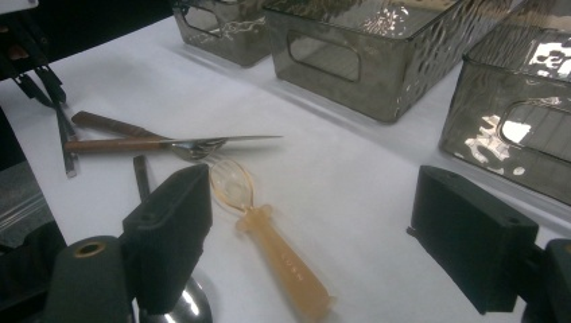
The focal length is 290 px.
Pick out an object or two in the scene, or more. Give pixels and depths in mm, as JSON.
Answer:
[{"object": "translucent amber spoon", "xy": [270, 238], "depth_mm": 187}]

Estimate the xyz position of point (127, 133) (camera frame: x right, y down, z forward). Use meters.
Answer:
(-0.155, -0.027, 0.286)

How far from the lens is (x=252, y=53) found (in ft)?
1.15

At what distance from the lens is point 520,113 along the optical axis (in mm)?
170

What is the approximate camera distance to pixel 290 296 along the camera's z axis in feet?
0.52

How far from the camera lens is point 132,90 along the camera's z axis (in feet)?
1.17

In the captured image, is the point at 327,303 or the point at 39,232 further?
the point at 39,232

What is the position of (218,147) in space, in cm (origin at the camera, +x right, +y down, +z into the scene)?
(-5.9, -1.3, 26.2)

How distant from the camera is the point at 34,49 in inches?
12.42

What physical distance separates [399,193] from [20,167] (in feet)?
5.29

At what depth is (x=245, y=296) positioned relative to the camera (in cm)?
17.0

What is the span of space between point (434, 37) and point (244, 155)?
0.591 ft

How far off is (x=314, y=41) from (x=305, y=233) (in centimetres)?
16.6

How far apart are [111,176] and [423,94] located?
29.2 cm

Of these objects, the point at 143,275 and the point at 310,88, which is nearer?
the point at 143,275

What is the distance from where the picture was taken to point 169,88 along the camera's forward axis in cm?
34.8

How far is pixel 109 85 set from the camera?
37.1 centimetres

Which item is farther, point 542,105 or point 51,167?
point 51,167
